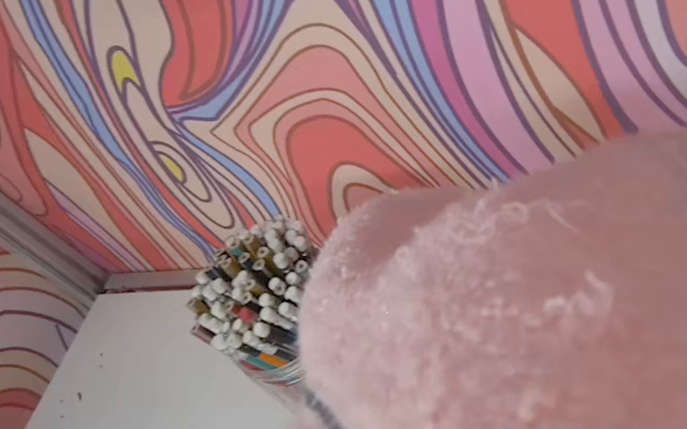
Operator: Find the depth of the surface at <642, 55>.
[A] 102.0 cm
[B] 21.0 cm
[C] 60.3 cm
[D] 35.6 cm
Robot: [D] 35.6 cm
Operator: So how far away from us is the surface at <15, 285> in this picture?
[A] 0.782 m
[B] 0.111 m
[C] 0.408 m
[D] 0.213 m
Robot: [A] 0.782 m
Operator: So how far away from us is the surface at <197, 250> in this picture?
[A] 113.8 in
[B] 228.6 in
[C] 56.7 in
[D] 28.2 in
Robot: [D] 28.2 in
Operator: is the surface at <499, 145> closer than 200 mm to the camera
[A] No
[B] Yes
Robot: [A] No
